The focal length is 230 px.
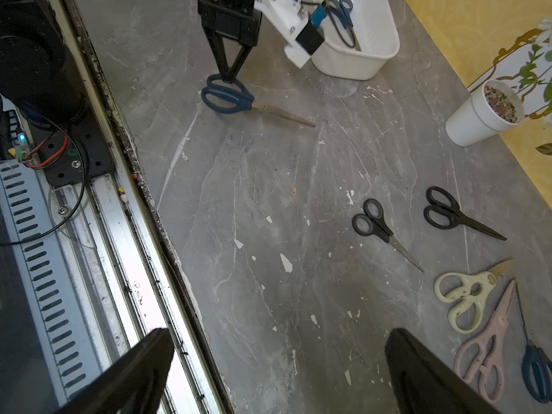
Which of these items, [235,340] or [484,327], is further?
[484,327]

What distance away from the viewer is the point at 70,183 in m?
0.28

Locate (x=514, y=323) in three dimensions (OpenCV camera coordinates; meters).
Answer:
(0.403, 0.184, 0.396)

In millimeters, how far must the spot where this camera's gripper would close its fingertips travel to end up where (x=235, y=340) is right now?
221

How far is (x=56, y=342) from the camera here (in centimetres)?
23.9

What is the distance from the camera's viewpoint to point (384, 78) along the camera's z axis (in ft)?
1.65

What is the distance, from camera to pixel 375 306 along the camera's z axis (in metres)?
0.34

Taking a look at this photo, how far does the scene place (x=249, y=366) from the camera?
280 mm

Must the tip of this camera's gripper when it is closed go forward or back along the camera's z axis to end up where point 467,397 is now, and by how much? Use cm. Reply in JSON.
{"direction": "back", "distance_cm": 3.4}

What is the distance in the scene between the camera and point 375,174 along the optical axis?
16.45 inches

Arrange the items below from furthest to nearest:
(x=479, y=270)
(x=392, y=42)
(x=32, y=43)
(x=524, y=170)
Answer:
(x=524, y=170)
(x=392, y=42)
(x=479, y=270)
(x=32, y=43)

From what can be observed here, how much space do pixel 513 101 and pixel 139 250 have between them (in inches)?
26.48

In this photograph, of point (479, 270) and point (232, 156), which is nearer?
point (232, 156)

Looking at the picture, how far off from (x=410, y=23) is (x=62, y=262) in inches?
32.46

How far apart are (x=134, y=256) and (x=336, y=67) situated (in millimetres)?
440

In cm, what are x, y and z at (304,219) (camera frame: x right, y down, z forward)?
(4.3, 1.7, 35.7)

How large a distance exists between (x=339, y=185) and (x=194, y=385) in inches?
12.77

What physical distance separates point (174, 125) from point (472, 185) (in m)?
0.56

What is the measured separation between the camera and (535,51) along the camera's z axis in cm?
45.7

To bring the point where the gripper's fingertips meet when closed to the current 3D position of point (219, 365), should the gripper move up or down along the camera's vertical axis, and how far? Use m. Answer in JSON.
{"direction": "down", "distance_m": 0.123}

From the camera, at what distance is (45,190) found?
276 mm

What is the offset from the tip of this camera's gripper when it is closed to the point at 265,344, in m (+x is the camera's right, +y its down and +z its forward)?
(-0.013, 0.110, 0.197)

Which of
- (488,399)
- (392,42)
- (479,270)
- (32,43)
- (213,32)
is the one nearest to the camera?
(32,43)

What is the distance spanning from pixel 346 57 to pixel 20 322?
556 mm

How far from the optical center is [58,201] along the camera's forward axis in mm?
275

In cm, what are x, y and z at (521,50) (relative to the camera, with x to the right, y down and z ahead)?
(49.9, -29.7, 47.8)
